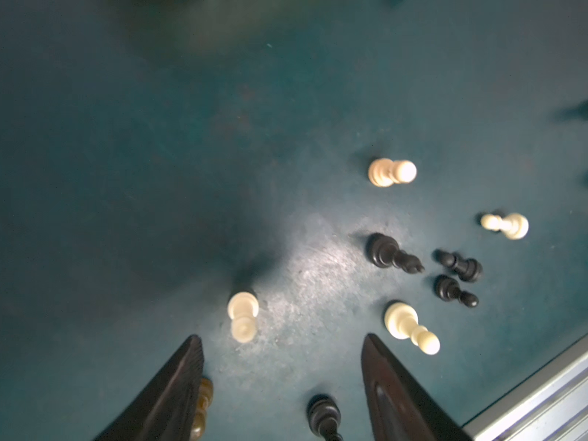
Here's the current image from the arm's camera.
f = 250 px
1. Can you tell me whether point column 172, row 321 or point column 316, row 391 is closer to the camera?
point column 172, row 321
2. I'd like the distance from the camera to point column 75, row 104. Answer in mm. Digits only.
117
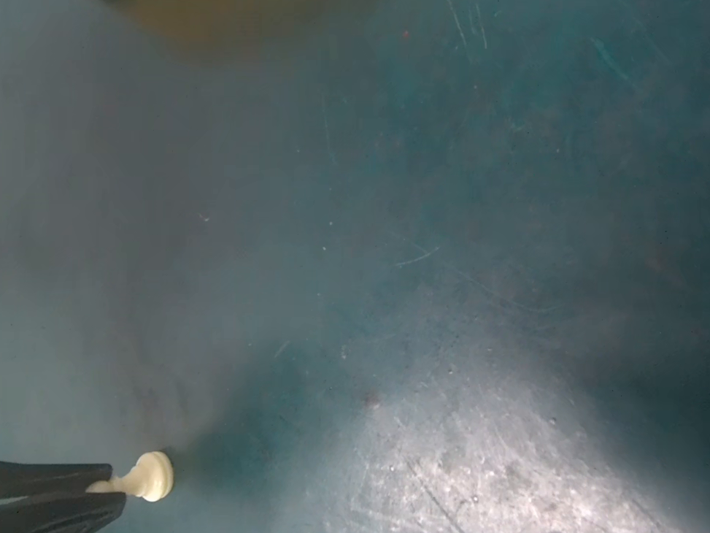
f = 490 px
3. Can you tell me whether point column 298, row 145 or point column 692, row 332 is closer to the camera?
point column 692, row 332
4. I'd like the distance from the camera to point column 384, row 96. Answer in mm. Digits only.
181
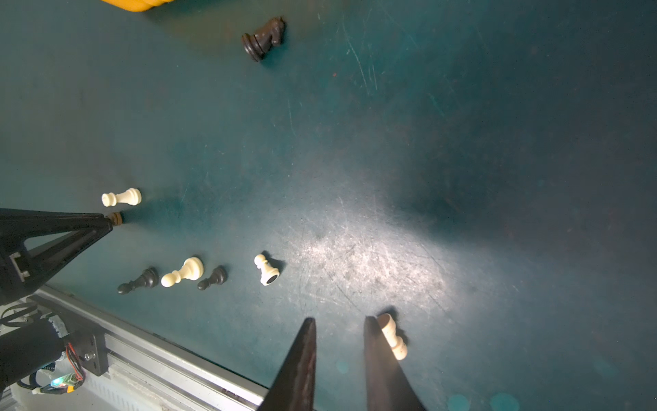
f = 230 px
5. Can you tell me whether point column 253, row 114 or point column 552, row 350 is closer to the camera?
point column 552, row 350
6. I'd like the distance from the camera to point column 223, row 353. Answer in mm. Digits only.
245
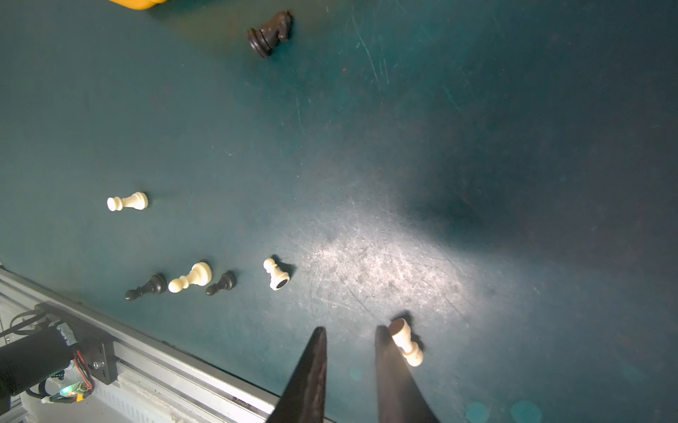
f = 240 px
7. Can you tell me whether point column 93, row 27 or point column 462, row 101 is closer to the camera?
point column 462, row 101
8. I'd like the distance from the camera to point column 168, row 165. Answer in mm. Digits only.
237
